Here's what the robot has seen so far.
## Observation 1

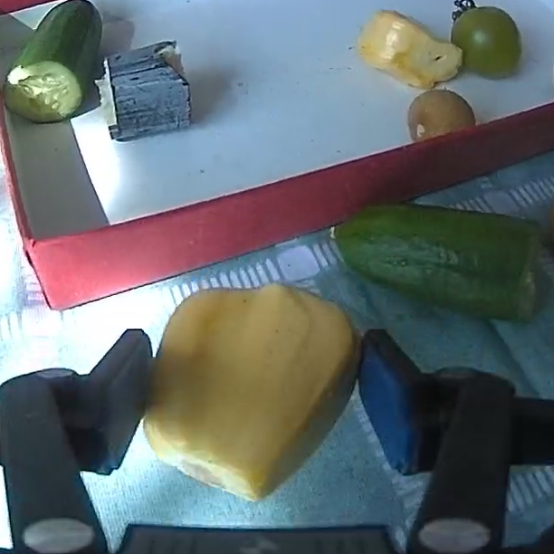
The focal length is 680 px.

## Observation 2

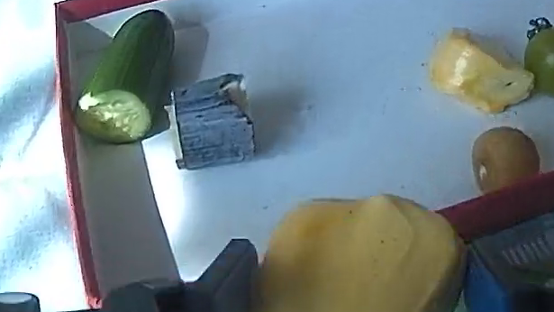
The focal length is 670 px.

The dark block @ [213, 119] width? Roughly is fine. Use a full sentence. To grasp the dark block @ [213, 119], the gripper must open about 3 cm.
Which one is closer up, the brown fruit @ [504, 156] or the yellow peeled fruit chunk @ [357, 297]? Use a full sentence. Between the brown fruit @ [504, 156] and the yellow peeled fruit chunk @ [357, 297], the one closer to the camera is the yellow peeled fruit chunk.
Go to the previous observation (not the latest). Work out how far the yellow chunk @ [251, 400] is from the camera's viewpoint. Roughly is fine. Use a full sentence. From where the picture was taken, the yellow chunk @ [251, 400] is about 13 cm away.
